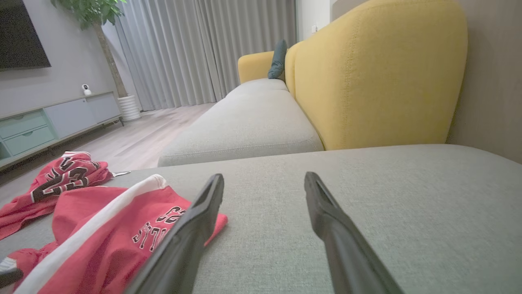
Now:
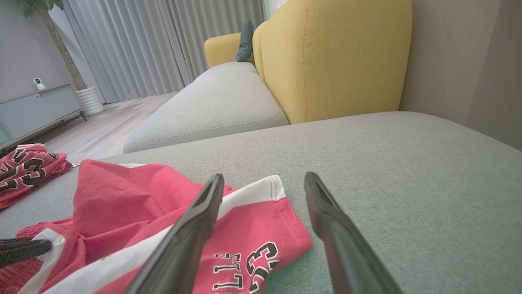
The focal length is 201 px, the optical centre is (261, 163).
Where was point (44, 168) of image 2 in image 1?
[87, 177]
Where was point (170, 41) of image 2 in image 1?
[206, 56]
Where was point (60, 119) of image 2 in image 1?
[101, 123]
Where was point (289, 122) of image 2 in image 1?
[324, 146]
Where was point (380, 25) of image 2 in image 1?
[433, 54]
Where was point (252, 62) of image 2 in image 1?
[283, 79]
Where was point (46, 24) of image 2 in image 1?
[98, 37]
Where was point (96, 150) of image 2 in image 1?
[130, 155]
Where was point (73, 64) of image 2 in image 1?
[117, 74]
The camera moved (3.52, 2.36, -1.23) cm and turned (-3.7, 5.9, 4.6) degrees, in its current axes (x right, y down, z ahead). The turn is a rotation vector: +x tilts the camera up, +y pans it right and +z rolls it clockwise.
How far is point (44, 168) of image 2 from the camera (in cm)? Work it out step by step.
In image 1: (87, 177)
Lens distortion: too large to triangulate
Depth ~ 38.2 cm
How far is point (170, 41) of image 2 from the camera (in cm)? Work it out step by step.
In image 1: (206, 56)
Lens distortion: small
With the camera's turn undone = (206, 56) rotated by (3.7, -5.9, -4.6) degrees = (171, 40)
Parallax in x = 171 - 170 = 1 px, too small to triangulate
Depth ~ 324.3 cm
